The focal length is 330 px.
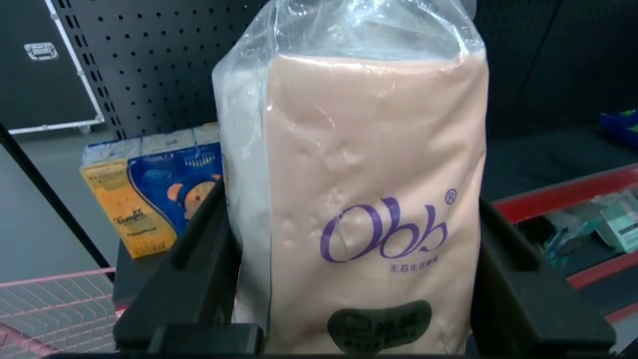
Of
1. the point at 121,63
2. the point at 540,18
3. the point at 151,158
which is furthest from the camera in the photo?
the point at 540,18

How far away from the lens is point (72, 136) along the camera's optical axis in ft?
7.308

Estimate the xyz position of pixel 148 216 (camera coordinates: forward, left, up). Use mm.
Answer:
(362, 188, -37)

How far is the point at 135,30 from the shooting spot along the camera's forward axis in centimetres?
47.4

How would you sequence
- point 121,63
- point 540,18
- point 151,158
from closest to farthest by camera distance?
point 151,158
point 121,63
point 540,18

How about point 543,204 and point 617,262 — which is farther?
point 617,262

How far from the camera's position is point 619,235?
0.891 m

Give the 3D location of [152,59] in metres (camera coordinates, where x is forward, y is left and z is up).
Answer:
(0.502, 0.256, 0.191)

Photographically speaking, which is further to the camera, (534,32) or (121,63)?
(534,32)

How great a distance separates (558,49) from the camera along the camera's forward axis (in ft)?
2.511

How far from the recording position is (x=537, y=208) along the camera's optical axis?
0.508 m

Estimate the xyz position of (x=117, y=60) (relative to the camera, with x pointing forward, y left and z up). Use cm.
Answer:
(48.8, 30.1, 18.4)

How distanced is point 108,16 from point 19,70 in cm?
207.9

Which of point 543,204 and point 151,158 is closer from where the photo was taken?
point 151,158

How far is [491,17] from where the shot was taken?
2.173ft

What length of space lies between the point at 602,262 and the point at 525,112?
510 mm

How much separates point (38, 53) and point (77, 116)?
1.345ft

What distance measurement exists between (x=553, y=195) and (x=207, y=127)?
518mm

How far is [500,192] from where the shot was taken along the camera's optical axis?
51.6 cm

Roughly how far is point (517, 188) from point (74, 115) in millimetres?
2557

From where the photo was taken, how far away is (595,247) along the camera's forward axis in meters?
0.933

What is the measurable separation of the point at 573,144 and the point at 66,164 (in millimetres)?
2516

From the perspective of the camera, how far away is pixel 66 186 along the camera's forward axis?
1868 millimetres
